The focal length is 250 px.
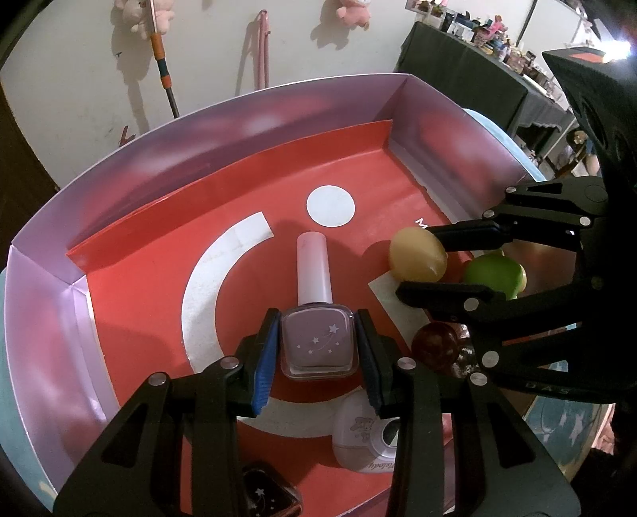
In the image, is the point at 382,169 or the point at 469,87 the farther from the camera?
the point at 469,87

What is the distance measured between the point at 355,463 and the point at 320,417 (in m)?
0.033

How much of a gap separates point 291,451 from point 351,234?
132mm

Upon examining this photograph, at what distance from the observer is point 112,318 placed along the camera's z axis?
0.110 meters

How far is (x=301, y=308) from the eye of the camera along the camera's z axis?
112 millimetres

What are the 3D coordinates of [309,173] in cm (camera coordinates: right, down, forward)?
(-0.5, -5.7, 16.7)

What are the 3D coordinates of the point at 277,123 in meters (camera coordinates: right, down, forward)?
(-0.023, -0.079, 0.134)

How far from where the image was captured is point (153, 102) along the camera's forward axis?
66.0cm

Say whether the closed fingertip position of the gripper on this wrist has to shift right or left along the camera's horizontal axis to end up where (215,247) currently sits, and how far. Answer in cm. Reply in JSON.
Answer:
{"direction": "left", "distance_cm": 6.0}

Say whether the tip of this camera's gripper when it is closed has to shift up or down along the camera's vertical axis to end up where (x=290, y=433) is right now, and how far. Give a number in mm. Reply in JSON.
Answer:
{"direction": "down", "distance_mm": 56}

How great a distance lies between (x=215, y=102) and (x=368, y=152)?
96.3cm

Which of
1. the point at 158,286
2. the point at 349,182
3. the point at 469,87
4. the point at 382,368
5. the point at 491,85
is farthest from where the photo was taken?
the point at 469,87

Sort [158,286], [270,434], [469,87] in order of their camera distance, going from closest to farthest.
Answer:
[270,434]
[158,286]
[469,87]

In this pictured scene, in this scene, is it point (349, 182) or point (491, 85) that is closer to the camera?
point (349, 182)

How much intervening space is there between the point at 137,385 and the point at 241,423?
6.4 centimetres

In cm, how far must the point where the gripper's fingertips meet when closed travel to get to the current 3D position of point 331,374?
3.7

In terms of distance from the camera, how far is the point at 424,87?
0.148m

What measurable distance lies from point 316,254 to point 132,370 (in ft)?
0.424

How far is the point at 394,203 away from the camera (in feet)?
0.548

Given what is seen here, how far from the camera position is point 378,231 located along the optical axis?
156 mm

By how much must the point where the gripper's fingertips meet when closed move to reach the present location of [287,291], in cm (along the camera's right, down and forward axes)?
(-1.5, -1.4, 0.3)

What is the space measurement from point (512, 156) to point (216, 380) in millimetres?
205

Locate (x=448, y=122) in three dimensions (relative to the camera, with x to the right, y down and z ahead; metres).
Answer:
(0.102, -0.101, 0.149)

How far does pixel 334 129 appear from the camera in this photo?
0.531ft

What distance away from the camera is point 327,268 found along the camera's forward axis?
13.1 centimetres

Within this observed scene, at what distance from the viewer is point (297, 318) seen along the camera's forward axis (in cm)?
10.8

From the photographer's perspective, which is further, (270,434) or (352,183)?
(352,183)
